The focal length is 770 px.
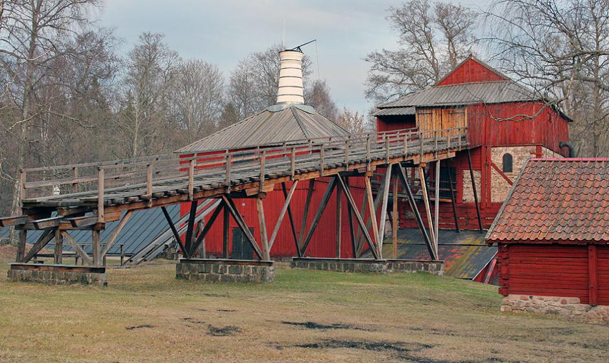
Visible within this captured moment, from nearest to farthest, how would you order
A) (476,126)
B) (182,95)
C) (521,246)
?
(521,246) → (476,126) → (182,95)

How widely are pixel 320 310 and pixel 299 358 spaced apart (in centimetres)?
549

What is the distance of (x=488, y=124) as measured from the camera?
35380mm

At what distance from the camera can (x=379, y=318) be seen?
53.0 feet

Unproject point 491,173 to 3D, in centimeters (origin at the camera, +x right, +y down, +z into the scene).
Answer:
(868, -38, 3579)

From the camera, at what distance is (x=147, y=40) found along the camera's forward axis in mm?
53468

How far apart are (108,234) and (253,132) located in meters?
9.84

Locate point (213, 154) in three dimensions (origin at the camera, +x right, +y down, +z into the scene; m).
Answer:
(-4.11, -1.22, 34.87)

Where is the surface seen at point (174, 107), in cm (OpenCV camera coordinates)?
(-1075, -607, 6353)

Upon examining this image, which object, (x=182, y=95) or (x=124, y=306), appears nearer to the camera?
(x=124, y=306)

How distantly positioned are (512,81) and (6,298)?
1185cm

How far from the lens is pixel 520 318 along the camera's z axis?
1802 centimetres

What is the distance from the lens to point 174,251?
114 ft

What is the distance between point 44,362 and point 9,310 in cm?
395

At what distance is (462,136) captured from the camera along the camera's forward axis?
115 ft

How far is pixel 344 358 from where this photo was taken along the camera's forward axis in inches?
452

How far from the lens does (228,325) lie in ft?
45.1

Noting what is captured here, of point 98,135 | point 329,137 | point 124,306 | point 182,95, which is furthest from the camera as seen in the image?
point 182,95

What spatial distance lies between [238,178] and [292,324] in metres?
8.30

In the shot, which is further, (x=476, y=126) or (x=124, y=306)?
(x=476, y=126)

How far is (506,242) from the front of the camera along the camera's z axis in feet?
61.6

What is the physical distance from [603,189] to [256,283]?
9.36m

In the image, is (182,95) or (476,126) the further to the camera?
(182,95)
